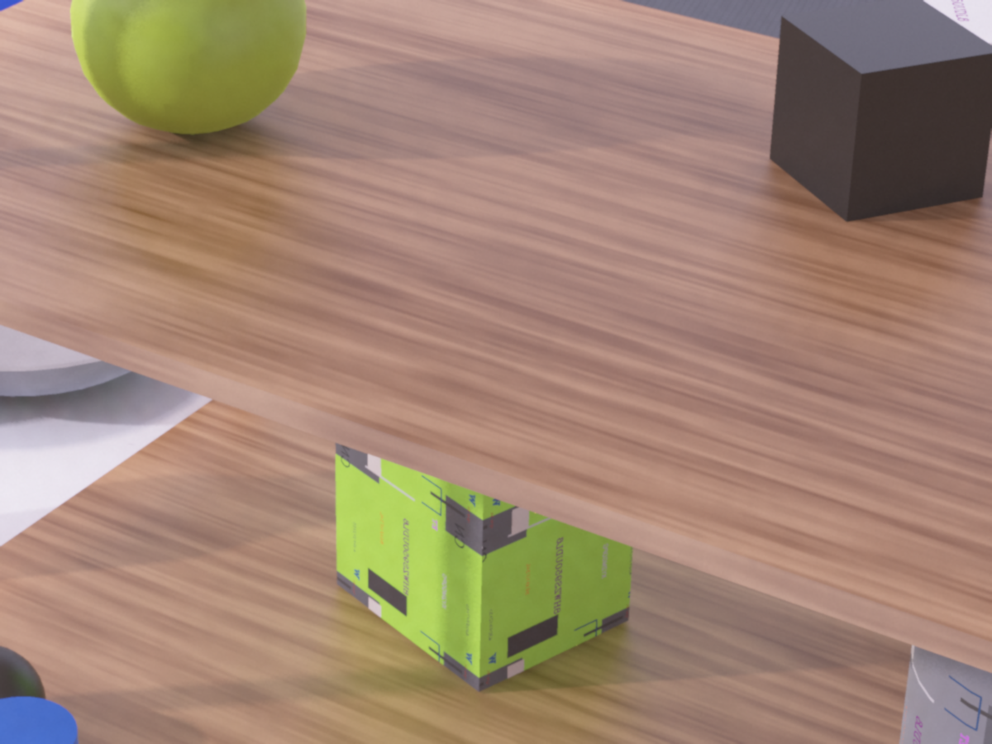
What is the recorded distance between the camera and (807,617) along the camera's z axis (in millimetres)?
844

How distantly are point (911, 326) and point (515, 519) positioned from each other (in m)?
0.192

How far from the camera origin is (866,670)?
0.818 metres

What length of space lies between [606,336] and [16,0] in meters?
1.444

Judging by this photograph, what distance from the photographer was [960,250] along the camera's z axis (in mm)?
661

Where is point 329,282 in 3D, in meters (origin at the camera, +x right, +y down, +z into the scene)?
(-0.042, -0.023, 0.638)

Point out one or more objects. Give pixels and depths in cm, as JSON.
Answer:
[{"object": "cube", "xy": [882, 107], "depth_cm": 66.1}]

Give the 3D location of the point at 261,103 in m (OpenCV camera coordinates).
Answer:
(-0.065, -0.075, 0.701)

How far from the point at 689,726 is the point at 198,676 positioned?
15.8 centimetres

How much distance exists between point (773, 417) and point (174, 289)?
156mm

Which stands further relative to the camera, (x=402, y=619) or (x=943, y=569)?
(x=402, y=619)

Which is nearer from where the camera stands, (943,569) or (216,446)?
(943,569)

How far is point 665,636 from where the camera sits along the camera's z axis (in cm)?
83.2

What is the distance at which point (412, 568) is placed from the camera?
0.811 meters

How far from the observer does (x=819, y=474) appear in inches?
22.18

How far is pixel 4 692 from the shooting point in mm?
747

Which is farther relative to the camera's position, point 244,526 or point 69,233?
point 244,526

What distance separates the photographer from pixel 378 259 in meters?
0.650
